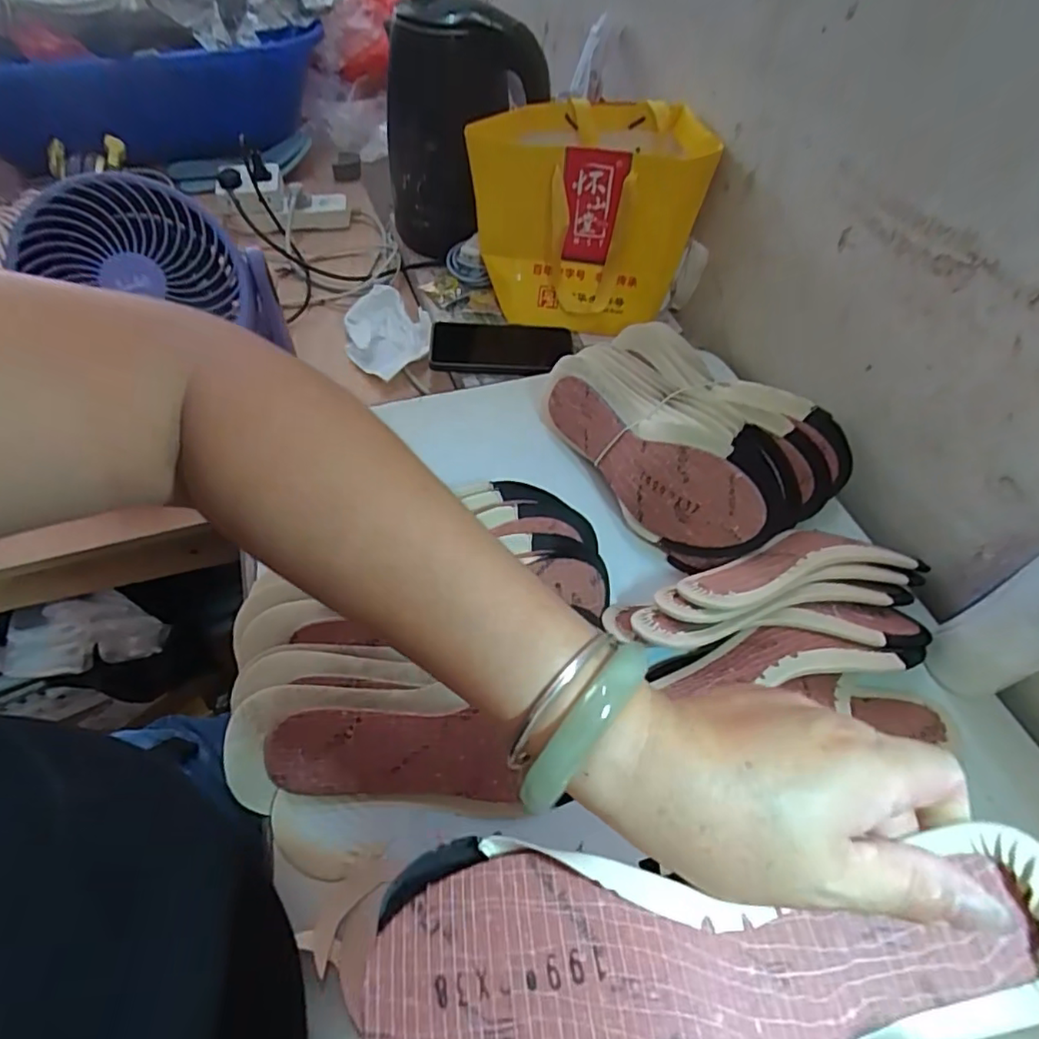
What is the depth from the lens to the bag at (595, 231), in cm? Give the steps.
Opposite edges: (465, 145), (723, 145)
Actual size across the line of sight ≈ 29.1 cm
Apparent size = 723 - 465 = 258 px
Focal length ≈ 600 px
Depth = focal length * actual size / apparent size = 600 * 29.1 / 258 = 67.7 cm
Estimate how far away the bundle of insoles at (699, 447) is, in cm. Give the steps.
Opposite edges: (616, 335), (777, 535)
Actual size across the line of sight ≈ 22.8 cm
Apparent size = sqrt((777 - 616)^2 + (535 - 335)^2) = 257 px
Depth = focal length * actual size / apparent size = 600 * 22.8 / 257 = 53.2 cm
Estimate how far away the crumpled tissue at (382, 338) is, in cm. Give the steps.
Opposite edges: (386, 285), (386, 381)
Actual size across the line of sight ≈ 11.9 cm
Apparent size = 381 - 285 = 96 px
Depth = focal length * actual size / apparent size = 600 * 11.9 / 96 = 74.4 cm
